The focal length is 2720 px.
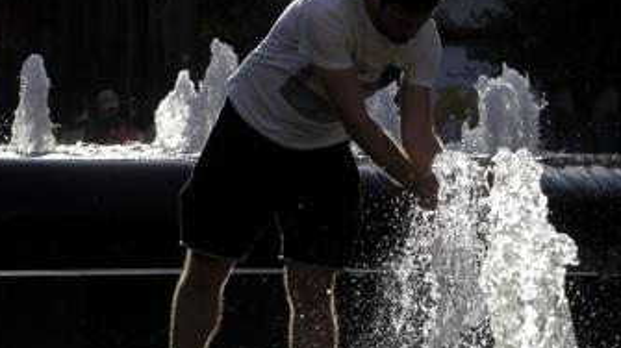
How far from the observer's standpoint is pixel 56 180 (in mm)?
10755

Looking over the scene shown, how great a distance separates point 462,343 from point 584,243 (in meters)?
3.02

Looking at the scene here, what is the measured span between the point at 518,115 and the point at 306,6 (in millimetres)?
8261

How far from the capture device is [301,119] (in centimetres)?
749

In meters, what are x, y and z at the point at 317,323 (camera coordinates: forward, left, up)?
(7.54, -0.02, -0.41)

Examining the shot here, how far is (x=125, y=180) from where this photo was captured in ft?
35.3

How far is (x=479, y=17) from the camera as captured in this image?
2443 inches

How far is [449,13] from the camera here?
6876 centimetres

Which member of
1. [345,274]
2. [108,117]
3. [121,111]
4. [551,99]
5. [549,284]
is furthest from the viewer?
[551,99]

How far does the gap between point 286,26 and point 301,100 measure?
208 mm

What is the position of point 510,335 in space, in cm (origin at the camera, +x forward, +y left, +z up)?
(699, -51, -42)

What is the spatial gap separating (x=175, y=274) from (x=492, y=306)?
272 cm

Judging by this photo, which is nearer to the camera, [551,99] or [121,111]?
[121,111]

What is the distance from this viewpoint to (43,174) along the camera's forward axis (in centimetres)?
1076

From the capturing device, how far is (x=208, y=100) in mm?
16154

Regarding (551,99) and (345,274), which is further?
(551,99)

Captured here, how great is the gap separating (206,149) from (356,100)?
0.53 metres

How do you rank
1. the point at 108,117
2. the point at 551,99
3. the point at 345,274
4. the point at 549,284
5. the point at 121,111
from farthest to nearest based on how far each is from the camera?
the point at 551,99, the point at 121,111, the point at 108,117, the point at 345,274, the point at 549,284

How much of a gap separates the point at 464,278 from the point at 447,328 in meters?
0.15

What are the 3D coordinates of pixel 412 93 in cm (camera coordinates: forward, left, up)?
(743, -28, 22)

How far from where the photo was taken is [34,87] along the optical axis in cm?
1724

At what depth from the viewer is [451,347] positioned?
24.8 ft
